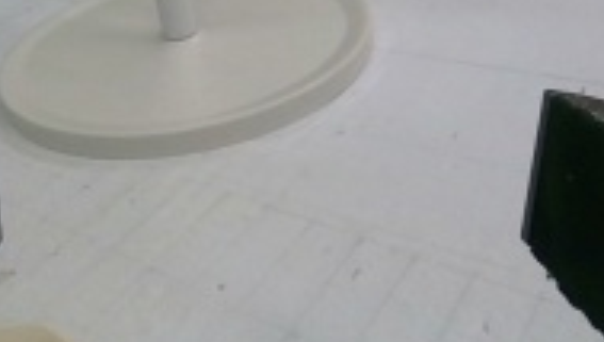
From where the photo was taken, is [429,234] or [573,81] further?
[573,81]

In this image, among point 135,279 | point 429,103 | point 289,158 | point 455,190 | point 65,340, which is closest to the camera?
point 65,340

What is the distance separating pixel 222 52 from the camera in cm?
35.4

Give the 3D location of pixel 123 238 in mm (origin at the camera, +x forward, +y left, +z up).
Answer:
(261, 68, -26)

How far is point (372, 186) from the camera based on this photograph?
274mm

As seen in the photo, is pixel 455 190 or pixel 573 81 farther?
pixel 573 81

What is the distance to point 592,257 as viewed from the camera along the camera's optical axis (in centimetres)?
9.4

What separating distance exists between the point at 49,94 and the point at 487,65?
214mm

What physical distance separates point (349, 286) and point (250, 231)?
45 mm

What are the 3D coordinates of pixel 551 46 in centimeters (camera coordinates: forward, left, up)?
(35.0, -11.7, 6.1)

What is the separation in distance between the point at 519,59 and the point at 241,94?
13.3 centimetres

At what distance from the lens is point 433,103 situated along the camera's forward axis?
1.042 ft

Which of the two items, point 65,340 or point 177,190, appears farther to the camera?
point 177,190

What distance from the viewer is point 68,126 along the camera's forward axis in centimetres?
30.9

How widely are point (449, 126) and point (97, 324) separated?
16.4 cm

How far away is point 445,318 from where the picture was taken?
0.726ft

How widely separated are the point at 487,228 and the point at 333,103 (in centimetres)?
10.1

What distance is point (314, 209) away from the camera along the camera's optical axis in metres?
0.266

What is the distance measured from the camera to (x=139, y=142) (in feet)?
0.979

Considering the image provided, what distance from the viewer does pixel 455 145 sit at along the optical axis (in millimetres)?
291

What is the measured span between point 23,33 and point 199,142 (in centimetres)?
20.9

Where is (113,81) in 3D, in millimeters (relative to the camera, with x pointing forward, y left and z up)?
(343, 96, 45)

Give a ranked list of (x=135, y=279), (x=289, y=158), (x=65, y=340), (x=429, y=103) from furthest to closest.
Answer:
(x=429, y=103)
(x=289, y=158)
(x=135, y=279)
(x=65, y=340)
